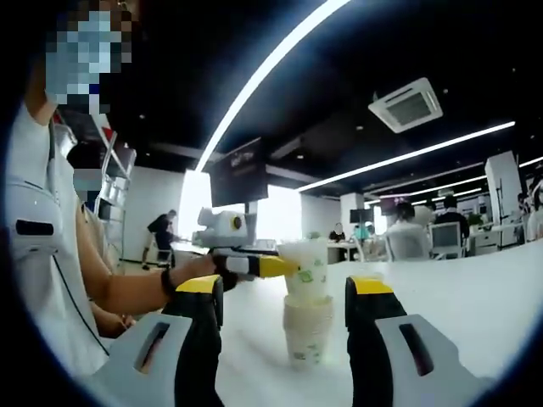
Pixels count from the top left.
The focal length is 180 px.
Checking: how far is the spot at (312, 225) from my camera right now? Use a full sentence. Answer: Along the camera's viewing axis, the spot at (312, 225) is 6.45m out.
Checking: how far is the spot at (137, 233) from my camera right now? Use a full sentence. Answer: Along the camera's viewing axis, the spot at (137, 233) is 3.61m out.
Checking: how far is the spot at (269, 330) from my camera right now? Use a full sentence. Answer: Along the camera's viewing axis, the spot at (269, 330) is 0.32m out.
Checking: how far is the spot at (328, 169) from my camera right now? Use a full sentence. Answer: Along the camera's viewing axis, the spot at (328, 169) is 5.25m out.
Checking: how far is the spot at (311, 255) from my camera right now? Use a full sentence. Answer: Along the camera's viewing axis, the spot at (311, 255) is 0.20m out.
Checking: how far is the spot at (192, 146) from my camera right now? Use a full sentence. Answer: Along the camera's viewing axis, the spot at (192, 146) is 3.83m out.
